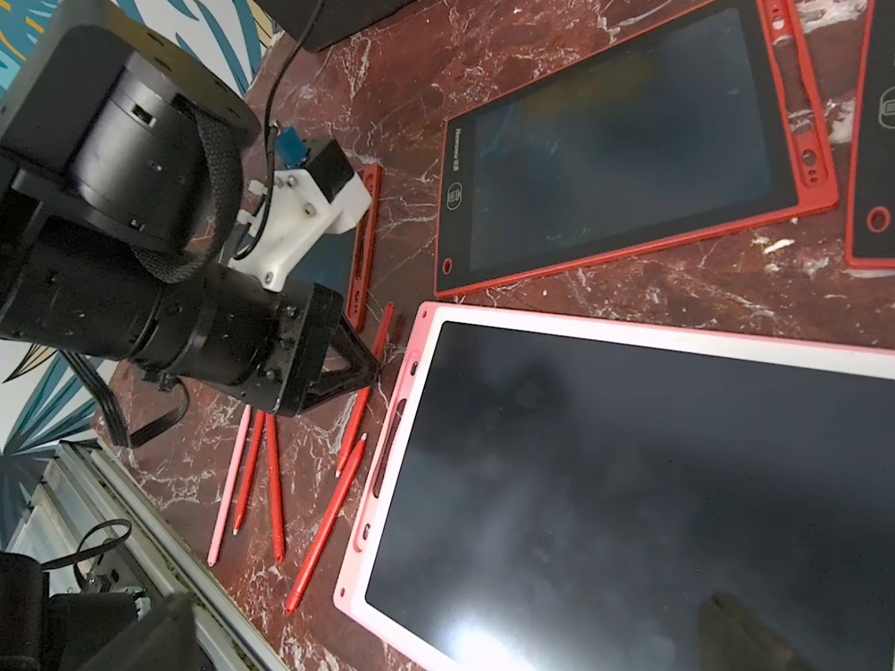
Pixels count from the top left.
(1) Which is nearer the gripper: the pink-and-white tablet near column 613, row 470, or the red stylus near column 347, row 479?
Solution: the pink-and-white tablet
